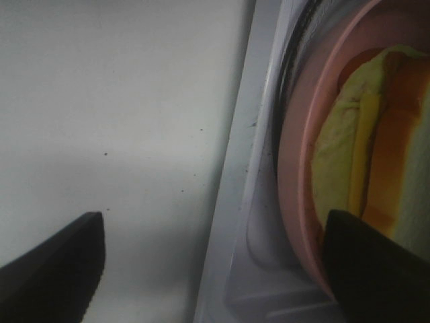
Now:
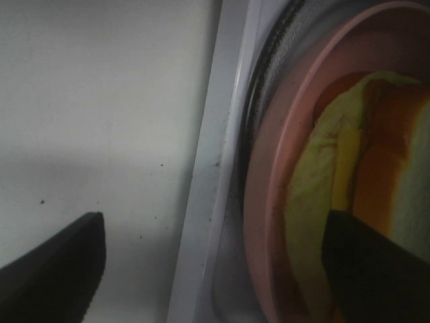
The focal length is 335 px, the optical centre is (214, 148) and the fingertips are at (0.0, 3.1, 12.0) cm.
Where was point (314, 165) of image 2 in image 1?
[339, 125]
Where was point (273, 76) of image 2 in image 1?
[304, 49]
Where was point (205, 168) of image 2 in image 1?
[241, 131]
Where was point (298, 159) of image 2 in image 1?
[325, 120]
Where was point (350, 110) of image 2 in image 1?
[371, 78]
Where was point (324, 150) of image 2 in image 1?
[348, 112]
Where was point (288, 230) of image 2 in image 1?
[314, 180]
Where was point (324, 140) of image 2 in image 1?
[348, 104]
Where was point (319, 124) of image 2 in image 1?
[344, 89]
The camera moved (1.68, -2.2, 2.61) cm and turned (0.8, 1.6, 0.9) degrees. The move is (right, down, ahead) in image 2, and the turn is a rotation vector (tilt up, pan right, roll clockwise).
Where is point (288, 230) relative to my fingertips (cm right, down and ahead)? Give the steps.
In image 1: (314, 180)
Lens distortion: small
Corrected for the turn = (314, 180) rotated by (-0.8, -1.6, -0.9) degrees = (305, 183)
Parallax in y = 183 − 230 = -47 px
Pixels from centre = 183 − 148 = 35 px
Depth = (focal length × move down − pixels from centre × move ahead) ÷ parallax = (335 × (-2.2) − 35 × 2.61) ÷ (-47) = (-737 − 91.35) ÷ (-47) = -828.35 ÷ (-47) = 17.6 cm
Right of the camera = (x − centre x) × depth ÷ focal length = (288 − 214) × 17.6 ÷ 335 = 3.9 cm
Down from the camera = (y − centre y) × depth ÷ focal length = (230 − 148) × 17.6 ÷ 335 = 4.3 cm
Offset = (right, down, depth) − fingertips = (3.9, 4.3, 17.6) − (0.0, 3.1, 12.0) = (3.9, 1.2, 5.6) cm
Would closing now pinch that exact spot? no
